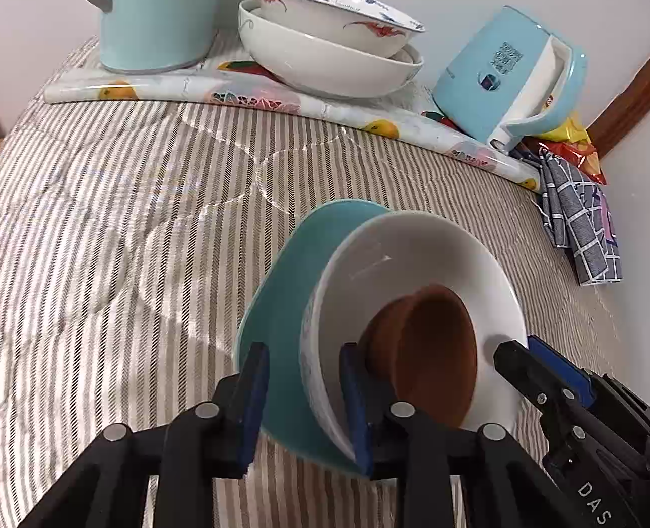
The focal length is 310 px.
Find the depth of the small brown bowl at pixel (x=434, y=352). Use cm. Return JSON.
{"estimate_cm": 12.7}
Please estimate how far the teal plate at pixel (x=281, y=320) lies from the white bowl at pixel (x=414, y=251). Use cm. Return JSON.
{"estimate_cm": 6.9}
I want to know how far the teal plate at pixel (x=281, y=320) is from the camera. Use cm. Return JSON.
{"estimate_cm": 13.3}
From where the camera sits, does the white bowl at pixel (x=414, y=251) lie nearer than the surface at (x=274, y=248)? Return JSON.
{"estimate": true}
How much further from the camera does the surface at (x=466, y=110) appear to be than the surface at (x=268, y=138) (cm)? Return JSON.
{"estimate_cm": 10.0}
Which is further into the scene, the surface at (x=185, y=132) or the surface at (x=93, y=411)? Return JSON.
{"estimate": "surface at (x=185, y=132)"}
